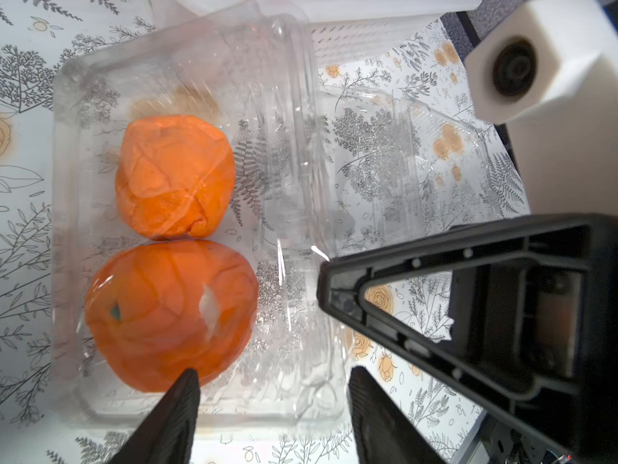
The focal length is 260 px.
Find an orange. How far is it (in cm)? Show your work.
Pixel: (175, 179)
Opposite edges: (116, 177), (235, 177)
Size in pixels = 235 - 116 = 119 px
Real size: about 6.2 cm
Depth = focal length * real size / size in pixels = 260 * 6.2 / 119 = 13.5 cm
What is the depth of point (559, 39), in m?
0.08
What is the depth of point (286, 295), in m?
0.21
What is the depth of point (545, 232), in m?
0.08
